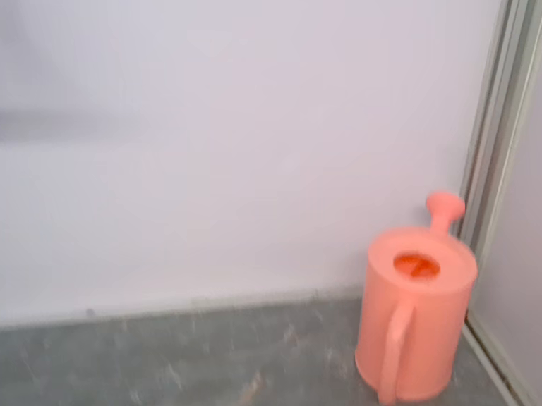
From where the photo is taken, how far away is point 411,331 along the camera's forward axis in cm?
36.9

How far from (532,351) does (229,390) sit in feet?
1.014

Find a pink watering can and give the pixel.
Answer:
(416, 328)

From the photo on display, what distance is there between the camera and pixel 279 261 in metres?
0.547

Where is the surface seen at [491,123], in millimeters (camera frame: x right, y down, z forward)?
(238, -79, 492)

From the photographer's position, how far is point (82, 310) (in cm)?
52.6

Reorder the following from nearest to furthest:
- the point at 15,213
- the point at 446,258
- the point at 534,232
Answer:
the point at 446,258 < the point at 534,232 < the point at 15,213

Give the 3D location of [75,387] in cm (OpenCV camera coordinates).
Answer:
(-17.0, 15.4, 43.7)

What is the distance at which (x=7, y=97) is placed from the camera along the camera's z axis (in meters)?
0.453

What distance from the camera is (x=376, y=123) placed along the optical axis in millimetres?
499

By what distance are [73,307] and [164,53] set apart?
0.855 feet

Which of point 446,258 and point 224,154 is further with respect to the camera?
point 224,154

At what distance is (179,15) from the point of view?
1.454 ft

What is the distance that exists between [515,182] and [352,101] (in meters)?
0.191

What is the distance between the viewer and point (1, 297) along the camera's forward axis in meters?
0.514

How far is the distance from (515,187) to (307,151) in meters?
0.224

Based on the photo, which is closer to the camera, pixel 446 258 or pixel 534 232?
pixel 446 258

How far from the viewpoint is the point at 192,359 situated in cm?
46.1
